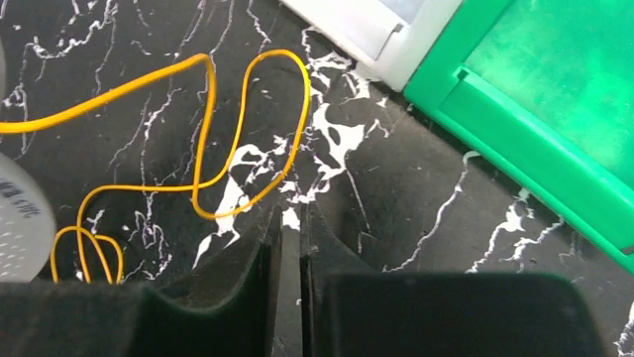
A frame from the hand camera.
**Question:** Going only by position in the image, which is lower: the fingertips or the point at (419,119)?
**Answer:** In the image, the fingertips appear lower than the point at (419,119).

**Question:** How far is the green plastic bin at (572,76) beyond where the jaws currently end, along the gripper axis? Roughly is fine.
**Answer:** About 7 cm, forward only.

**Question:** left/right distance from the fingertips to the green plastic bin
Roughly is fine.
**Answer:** Looks like 13 cm right.

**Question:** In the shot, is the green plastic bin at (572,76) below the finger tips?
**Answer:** No.

